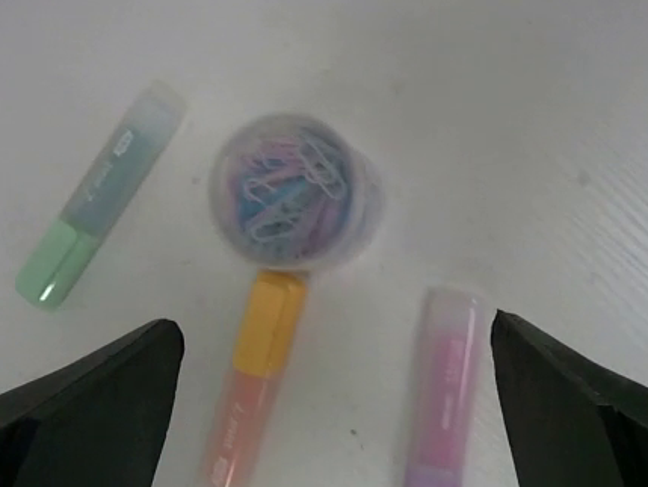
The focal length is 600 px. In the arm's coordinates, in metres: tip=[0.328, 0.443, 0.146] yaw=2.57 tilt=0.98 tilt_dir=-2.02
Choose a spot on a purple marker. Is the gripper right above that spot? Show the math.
Purple marker: at (449, 350)
Going straight down, the gripper lands at: (392, 320)
Error right in the image ≈ 0.024 m
Error up in the image ≈ -0.012 m
Image right, in the arm's axes = (cos(yaw), sin(yaw)) = (cos(2.57), sin(2.57)) = (-0.841, 0.541)
Image up, in the arm's axes = (-sin(yaw), cos(yaw)) = (-0.541, -0.841)
Move = error right * image right + error up * image up = 0.024 * (-0.841, 0.541) + (-0.012) * (-0.541, -0.841) = (-0.014, 0.023) m
Target = tip + move = (0.328, 0.443) + (-0.014, 0.023) = (0.314, 0.466) m
Distance to move = sqrt((-0.014)^2 + 0.023^2) = 0.027 m
Lined up (within 0.02 m)? 0.027 >= 0.02, so no
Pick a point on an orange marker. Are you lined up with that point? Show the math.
Orange marker: at (278, 297)
Going straight down, the gripper lands at: (392, 320)
Error right in the image ≈ -0.048 m
Error up in the image ≈ 0.011 m
Image right, in the arm's axes = (cos(yaw), sin(yaw)) = (cos(2.57), sin(2.57)) = (-0.841, 0.541)
Image up, in the arm's axes = (-sin(yaw), cos(yaw)) = (-0.541, -0.841)
Move = error right * image right + error up * image up = -0.048 * (-0.841, 0.541) + 0.011 * (-0.541, -0.841) = (0.034, -0.035) m
Target = tip + move = (0.328, 0.443) + (0.034, -0.035) = (0.362, 0.408) m
Distance to move = sqrt(0.034^2 + (-0.035)^2) = 0.049 m
Lined up (within 0.02 m)? 0.049 >= 0.02, so no
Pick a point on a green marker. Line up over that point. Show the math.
Green marker: at (150, 123)
Going straight down, the gripper lands at: (392, 320)
Error right in the image ≈ -0.114 m
Error up in the image ≈ 0.093 m
Image right, in the arm's axes = (cos(yaw), sin(yaw)) = (cos(2.57), sin(2.57)) = (-0.841, 0.541)
Image up, in the arm's axes = (-sin(yaw), cos(yaw)) = (-0.541, -0.841)
Move = error right * image right + error up * image up = -0.114 * (-0.841, 0.541) + 0.093 * (-0.541, -0.841) = (0.046, -0.140) m
Target = tip + move = (0.328, 0.443) + (0.046, -0.140) = (0.374, 0.303) m
Distance to move = sqrt(0.046^2 + (-0.140)^2) = 0.147 m
Lined up before moving (within 0.02 m)? 0.147 >= 0.02, so no
